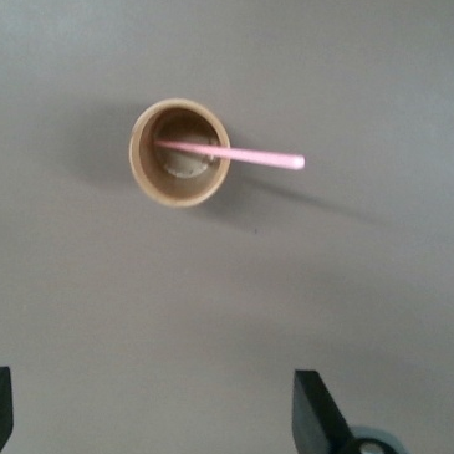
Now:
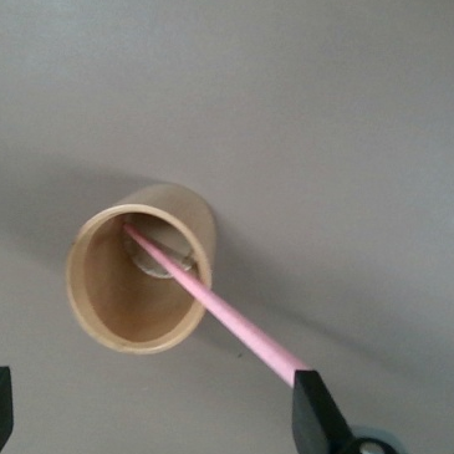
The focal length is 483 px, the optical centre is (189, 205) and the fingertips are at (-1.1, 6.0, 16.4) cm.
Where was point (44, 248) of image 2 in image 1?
[95, 173]
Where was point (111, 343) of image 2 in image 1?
[167, 201]
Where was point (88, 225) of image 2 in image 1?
[140, 121]
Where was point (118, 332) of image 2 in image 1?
[170, 196]
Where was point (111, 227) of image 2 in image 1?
[150, 129]
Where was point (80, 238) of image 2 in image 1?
[136, 130]
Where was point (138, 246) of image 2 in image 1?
[168, 151]
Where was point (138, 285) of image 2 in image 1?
[172, 180]
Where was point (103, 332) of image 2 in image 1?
[160, 196]
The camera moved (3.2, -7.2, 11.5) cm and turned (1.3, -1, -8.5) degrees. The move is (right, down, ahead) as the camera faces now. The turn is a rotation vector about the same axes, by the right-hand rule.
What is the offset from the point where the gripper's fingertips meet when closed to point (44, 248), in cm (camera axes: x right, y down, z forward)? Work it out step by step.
Match in image 1: (95, 173)
Lens distortion: small
With the camera's turn undone = (95, 173) rotated by (-1.3, 1, 8.5) degrees = (109, 171)
Disparity in y = 171 - 248 = -77 px
Pixels from centre = 171 - 205 = -34 px
Depth = (focal length * move down - pixels from centre * move ahead) / disparity = (483 * (-7.2) - (-34) * 11.5) / (-77) = (-3477.6 - (-391)) / (-77) = -3086.6 / (-77) = 40.1 cm
Right of the camera = (x - centre x) * depth / focal length = (44 - 189) * 40.1 / 483 = -12.0 cm
Down from the camera = (y - centre y) * depth / focal length = (248 - 205) * 40.1 / 483 = 3.6 cm
From the fingertips = (right, down, depth) - fingertips = (-12.0, 3.6, 40.1) - (-1.1, 6.0, 16.4) = (-10.9, -2.4, 23.7) cm
Between the fingers? no
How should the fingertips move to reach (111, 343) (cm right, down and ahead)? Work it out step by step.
Match in image 1: (167, 201)
Lens distortion: small
With the camera's turn undone = (167, 201) rotated by (-1.3, 1, 8.5) degrees = (175, 209)
Disparity in y = 209 - 343 = -134 px
Pixels from centre = 209 - 205 = 4 px
Depth = (focal length * move down - pixels from centre * move ahead) / disparity = (483 * (-7.2) - 4 * 11.5) / (-134) = (-3477.6 - 46) / (-134) = -3523.6 / (-134) = 26.3 cm
Right of the camera = (x - centre x) * depth / focal length = (111 - 189) * 26.3 / 483 = -4.2 cm
Down from the camera = (y - centre y) * depth / focal length = (343 - 205) * 26.3 / 483 = 7.5 cm
From the fingertips = (right, down, depth) - fingertips = (-4.2, 7.5, 26.3) - (-1.1, 6.0, 16.4) = (-3.1, 1.5, 9.9) cm
Between the fingers? no
